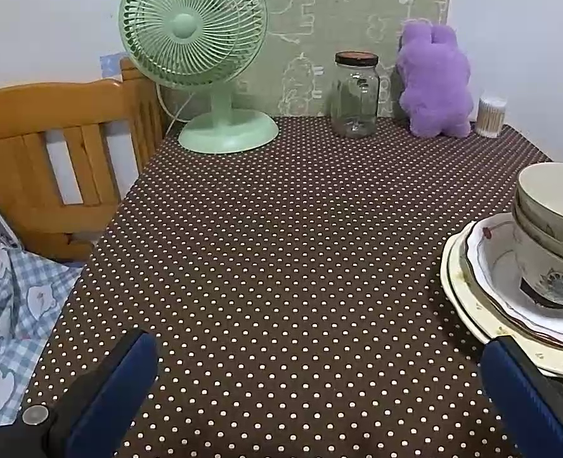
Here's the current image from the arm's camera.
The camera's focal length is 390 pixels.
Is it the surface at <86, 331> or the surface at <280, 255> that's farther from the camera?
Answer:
The surface at <280, 255>.
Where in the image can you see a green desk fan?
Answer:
<196, 32>
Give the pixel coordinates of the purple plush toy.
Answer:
<434, 82>
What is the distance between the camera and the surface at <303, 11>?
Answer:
63.1 centimetres.
